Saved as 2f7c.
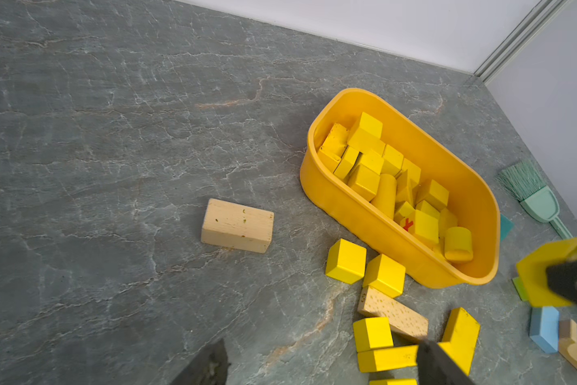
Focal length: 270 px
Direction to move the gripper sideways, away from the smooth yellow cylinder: left.
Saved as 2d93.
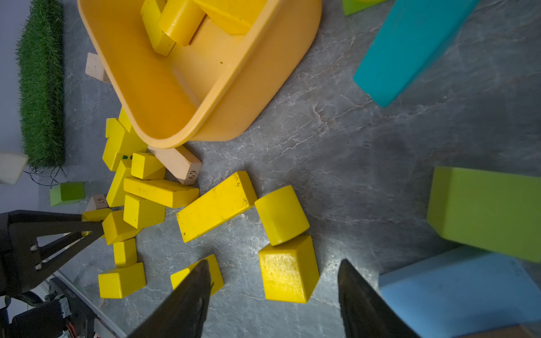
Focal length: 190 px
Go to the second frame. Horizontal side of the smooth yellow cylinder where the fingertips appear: right
